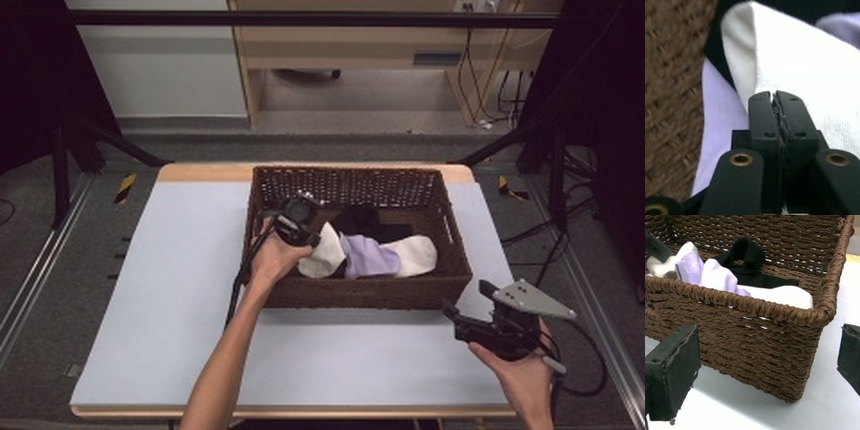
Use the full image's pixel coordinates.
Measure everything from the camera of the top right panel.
**Question:** Compute the depth of the spot at pixel (649,168) in camera coordinates. Measure in cm. Answer in a sentence.
**Answer:** The spot at pixel (649,168) lies at roughly 14.4 cm from the camera.

**Question:** Which of the spot at pixel (782,174) and the spot at pixel (675,48) is at the front, depth-wise? Answer in a sentence.
**Answer:** Looking at the spot at pixel (782,174) and the spot at pixel (675,48), the camera sits closer to the spot at pixel (782,174).

**Question:** For my depth test, please say which of the white sock at (858,119) and the spot at pixel (744,26) is the farther object. Answer in a sentence.
**Answer:** Of the white sock at (858,119) and the spot at pixel (744,26), the more remote from the camera is the spot at pixel (744,26).

**Question:** Along the viewing direction, how far away is the spot at pixel (859,77)? Measure in cm. Answer in a sentence.
**Answer:** The photo places the spot at pixel (859,77) at a depth of 9.4 cm.

**Question:** the depth at the spot at pixel (804,99)? Measure in cm. Answer in a sentence.
**Answer:** Seen from the camera, the spot at pixel (804,99) lies at a depth of 9.8 cm.

**Question:** Please give distance of the white sock at (858,119) from the spot at pixel (859,77). Measure in cm. Answer in a sentence.
**Answer:** The estimated distance from the spot at pixel (859,77) to the white sock at (858,119) is 1.4 cm.

**Question:** Distance between the spot at pixel (744,26) and the spot at pixel (762,54) please
Measure in cm. Answer in a sentence.
**Answer:** The segment joining the spot at pixel (744,26) and the spot at pixel (762,54) has a length of 2.4 cm.

